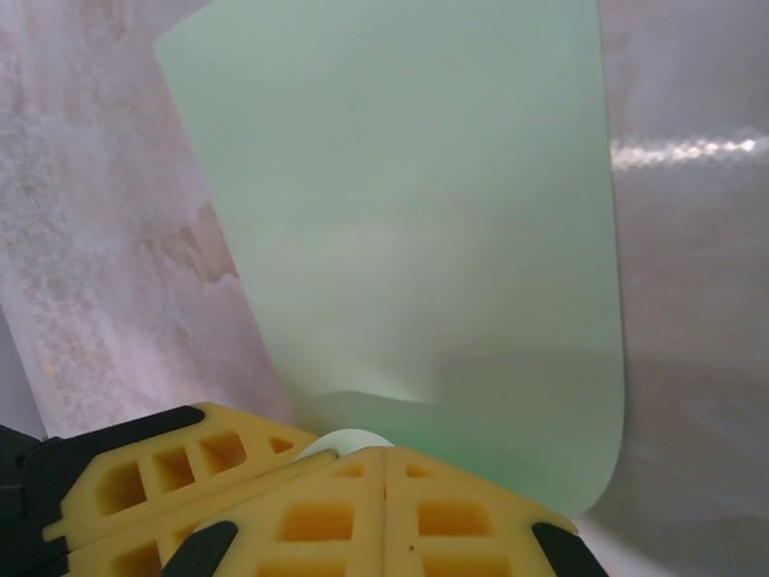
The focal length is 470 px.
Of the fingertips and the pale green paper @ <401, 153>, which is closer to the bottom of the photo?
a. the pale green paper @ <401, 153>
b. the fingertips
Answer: b
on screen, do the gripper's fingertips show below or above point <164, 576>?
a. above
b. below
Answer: a
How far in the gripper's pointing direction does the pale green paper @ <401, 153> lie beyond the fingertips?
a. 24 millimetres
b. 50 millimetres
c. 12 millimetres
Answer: a
